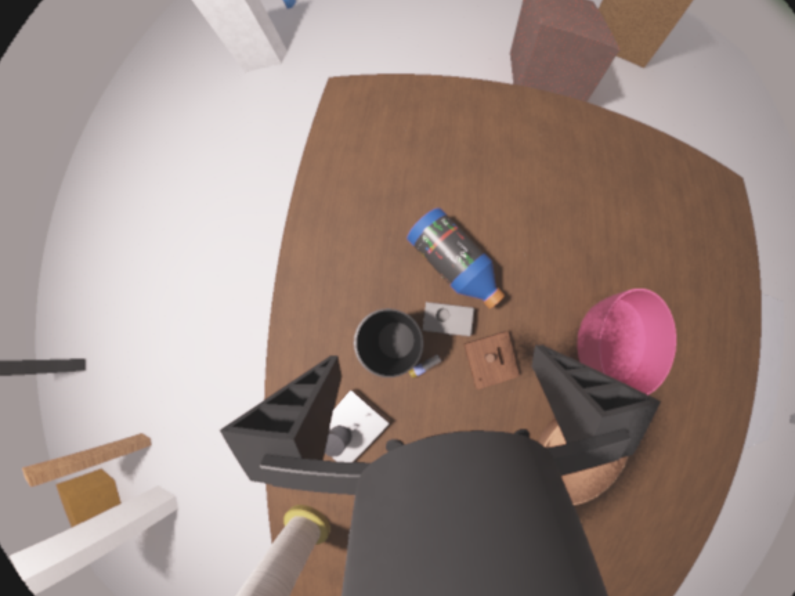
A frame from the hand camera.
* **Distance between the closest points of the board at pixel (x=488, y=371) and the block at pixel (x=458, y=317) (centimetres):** 1.0 cm
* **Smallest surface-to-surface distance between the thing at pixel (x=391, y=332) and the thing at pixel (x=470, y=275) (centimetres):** 7.6 cm
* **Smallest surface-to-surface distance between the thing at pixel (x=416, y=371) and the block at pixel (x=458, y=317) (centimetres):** 3.3 cm
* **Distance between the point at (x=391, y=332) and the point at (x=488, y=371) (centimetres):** 15.8 cm
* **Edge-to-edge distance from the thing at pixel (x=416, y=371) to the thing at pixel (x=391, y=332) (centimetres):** 1.8 cm
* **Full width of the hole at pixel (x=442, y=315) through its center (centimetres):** 2.1 cm
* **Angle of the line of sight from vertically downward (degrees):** 8 deg
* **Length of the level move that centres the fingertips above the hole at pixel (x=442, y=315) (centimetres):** 3.8 cm
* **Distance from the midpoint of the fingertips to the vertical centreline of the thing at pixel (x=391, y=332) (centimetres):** 5.7 cm
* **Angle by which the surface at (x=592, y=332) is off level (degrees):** 87 deg
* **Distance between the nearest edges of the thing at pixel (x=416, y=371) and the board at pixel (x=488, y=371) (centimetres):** 4.0 cm
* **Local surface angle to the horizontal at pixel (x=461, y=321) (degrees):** 0 deg
